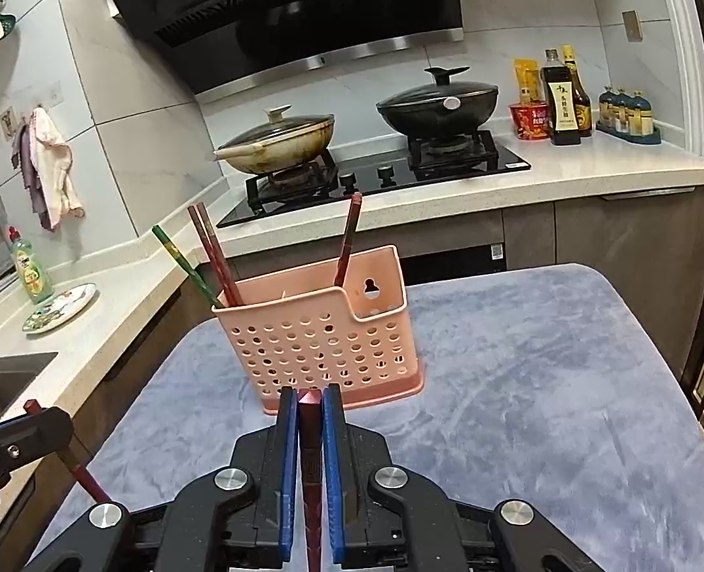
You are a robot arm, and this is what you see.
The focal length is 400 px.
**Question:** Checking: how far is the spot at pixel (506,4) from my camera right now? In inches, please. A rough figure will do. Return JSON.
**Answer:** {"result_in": 40}

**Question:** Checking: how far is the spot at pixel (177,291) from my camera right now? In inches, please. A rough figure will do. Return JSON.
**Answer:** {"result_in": 31}

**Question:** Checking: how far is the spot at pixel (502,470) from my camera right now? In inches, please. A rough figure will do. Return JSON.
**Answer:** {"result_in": 12}

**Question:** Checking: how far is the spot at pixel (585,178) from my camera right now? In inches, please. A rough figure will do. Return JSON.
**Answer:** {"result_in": 28}

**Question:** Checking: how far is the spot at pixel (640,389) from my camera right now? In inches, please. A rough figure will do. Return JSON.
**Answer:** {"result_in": 13}

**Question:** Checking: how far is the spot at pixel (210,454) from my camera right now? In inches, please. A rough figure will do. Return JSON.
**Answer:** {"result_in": 16}

